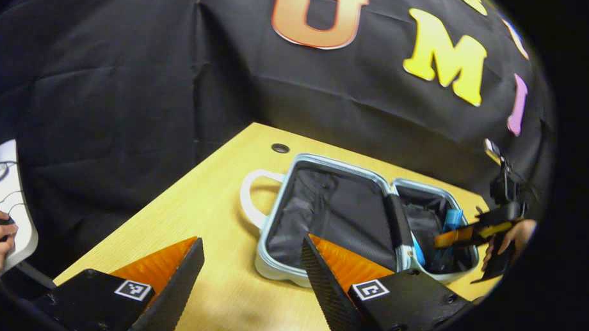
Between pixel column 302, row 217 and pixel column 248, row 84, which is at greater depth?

pixel column 248, row 84

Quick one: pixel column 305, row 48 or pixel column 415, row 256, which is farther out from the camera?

pixel column 305, row 48

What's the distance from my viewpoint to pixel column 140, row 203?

approx. 64.0 centimeters

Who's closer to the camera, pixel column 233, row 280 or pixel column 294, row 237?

pixel column 233, row 280

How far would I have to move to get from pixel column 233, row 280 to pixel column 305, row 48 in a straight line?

approx. 66.6 centimeters

